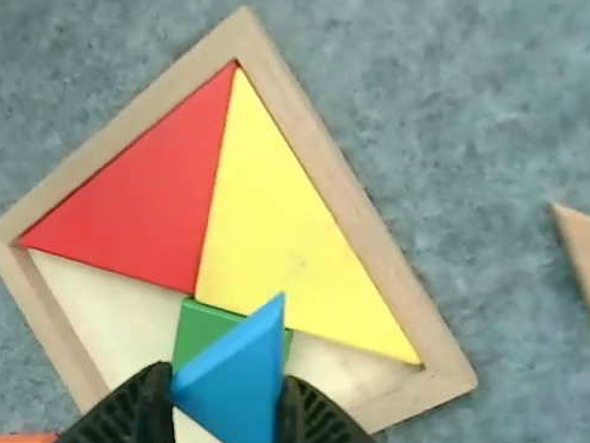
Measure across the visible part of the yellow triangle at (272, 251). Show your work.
Real size ≈ 4.8 cm
Opposite edges: (196, 299), (331, 215)
Apparent size = √((331 − 196)² + (299 − 215)²) = 159 px
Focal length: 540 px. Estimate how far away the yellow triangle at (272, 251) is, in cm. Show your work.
Distance = focal length × real size / apparent size = 540 × 4.8 / 159 = 16.3 cm
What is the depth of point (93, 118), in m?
0.178
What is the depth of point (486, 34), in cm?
13.4
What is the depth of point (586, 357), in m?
0.138
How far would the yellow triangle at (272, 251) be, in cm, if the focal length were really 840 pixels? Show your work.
Distance = focal length × real size / apparent size = 840 × 4.8 / 159 = 25.4 cm
